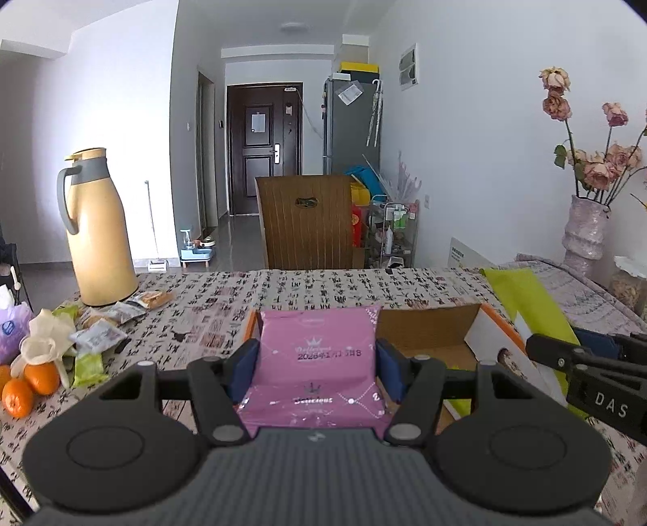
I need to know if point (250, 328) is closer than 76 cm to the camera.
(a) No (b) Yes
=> b
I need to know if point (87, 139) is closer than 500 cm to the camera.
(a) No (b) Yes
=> b
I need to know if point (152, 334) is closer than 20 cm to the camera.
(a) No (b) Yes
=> a
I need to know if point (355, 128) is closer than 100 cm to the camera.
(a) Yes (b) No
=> b
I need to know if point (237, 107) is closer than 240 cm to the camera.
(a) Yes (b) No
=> b
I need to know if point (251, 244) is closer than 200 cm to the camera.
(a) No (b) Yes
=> a
